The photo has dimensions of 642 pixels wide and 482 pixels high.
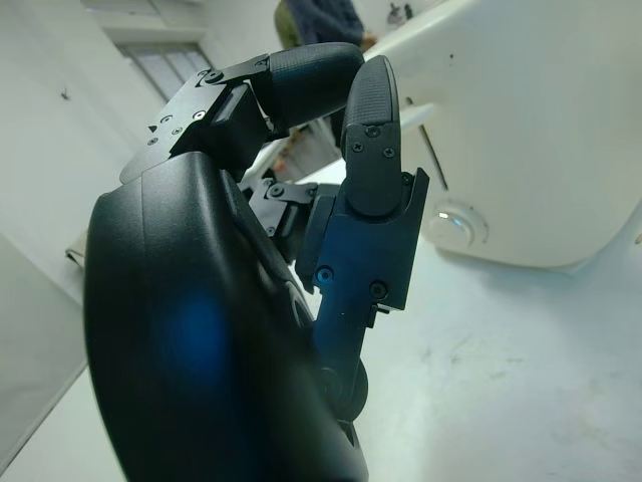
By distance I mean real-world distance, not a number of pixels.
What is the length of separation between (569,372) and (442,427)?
0.232 ft

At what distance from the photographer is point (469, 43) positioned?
0.425 ft

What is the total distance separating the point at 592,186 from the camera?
157mm

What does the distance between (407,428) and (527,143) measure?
16.9cm

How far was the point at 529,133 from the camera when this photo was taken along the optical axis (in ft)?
0.468

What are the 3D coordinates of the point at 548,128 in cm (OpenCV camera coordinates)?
(11.2, -5.0, 14.0)

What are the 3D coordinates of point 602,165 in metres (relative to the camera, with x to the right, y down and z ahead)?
(0.150, -0.035, 0.152)

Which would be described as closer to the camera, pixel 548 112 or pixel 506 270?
pixel 548 112

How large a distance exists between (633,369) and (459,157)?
0.130m

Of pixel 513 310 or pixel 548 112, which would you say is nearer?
pixel 548 112

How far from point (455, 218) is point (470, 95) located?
0.250 feet

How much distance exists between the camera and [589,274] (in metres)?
0.178

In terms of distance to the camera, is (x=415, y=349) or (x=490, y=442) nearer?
(x=490, y=442)

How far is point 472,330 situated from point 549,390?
5.2 centimetres

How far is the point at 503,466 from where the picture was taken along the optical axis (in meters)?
0.137

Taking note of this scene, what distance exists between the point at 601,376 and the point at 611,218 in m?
0.089

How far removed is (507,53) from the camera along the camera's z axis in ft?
0.417

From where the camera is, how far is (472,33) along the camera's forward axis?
0.127 meters

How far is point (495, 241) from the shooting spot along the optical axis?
19.1 centimetres

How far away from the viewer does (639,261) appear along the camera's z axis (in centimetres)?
16.4

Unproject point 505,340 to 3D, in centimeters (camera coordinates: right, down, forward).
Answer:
(11.6, 6.5, 17.9)
